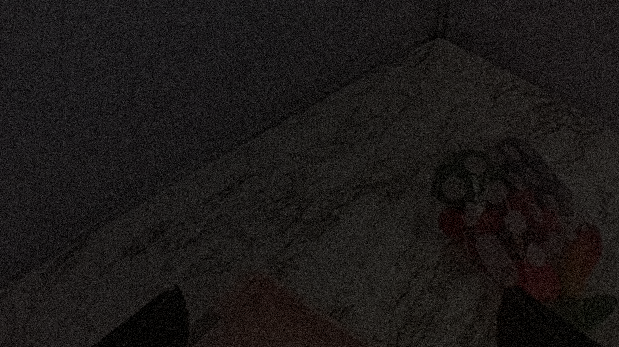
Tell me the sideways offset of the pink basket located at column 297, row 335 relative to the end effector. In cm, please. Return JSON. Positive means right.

{"right_cm": -4.5}

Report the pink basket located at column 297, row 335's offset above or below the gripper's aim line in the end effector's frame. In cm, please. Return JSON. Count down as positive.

{"down_cm": 28.2}

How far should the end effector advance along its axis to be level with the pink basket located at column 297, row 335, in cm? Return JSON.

{"estimate_cm": 17.2}

